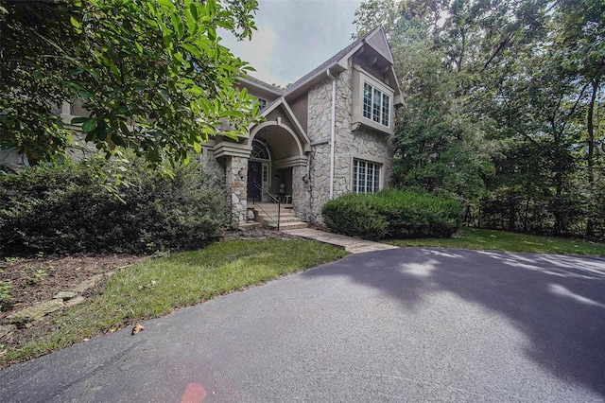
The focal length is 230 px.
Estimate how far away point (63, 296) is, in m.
2.931
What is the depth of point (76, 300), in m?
2.828
